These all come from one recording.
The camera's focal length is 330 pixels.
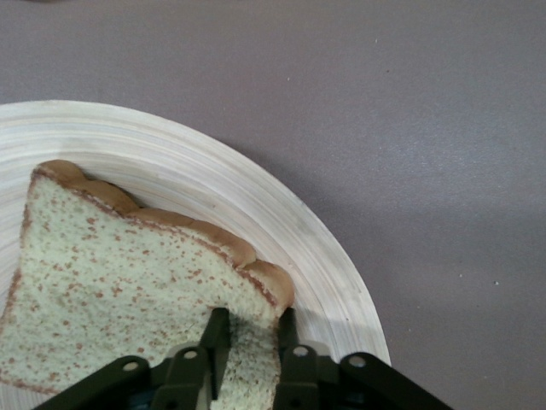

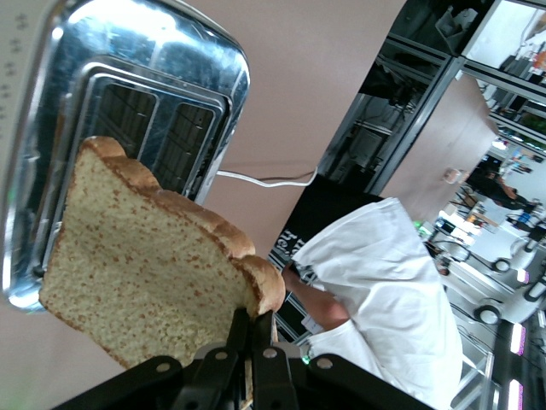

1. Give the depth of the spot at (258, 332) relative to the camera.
5.4 inches
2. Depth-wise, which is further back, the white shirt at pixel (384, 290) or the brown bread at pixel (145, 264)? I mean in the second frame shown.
the white shirt
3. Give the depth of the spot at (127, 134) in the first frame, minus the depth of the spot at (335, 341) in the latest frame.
-25.9 inches
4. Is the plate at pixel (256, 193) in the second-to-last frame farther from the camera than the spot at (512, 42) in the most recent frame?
no
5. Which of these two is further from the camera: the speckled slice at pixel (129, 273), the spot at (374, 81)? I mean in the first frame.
the spot at (374, 81)
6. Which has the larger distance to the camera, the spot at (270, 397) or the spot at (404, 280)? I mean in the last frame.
the spot at (404, 280)
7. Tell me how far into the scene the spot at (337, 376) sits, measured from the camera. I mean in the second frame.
4.0 inches
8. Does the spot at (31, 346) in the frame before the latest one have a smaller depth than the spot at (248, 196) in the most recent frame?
yes
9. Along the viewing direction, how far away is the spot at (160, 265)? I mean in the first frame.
5.9 inches
